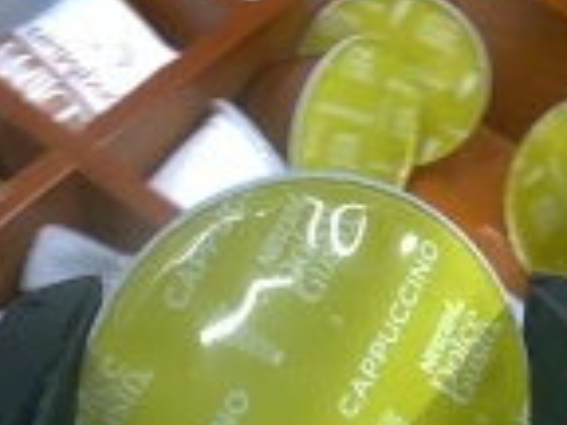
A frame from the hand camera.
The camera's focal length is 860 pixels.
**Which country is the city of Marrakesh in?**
Morocco

**camera to the green-lidded cappuccino pod at (305, 415) distance pls
I need it in meters.**
0.082 m

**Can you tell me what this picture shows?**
A round pod with a shiny yellow-green lid is seen close up between two dark gripper fingers, with more green-topped pods and some white packets in a brown compartmented box behind it.

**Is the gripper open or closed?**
It is open, with its two dark fingers far apart on either side of a pod.

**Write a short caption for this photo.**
A gripper's view of green-topped coffee pods in a divided wooden box.

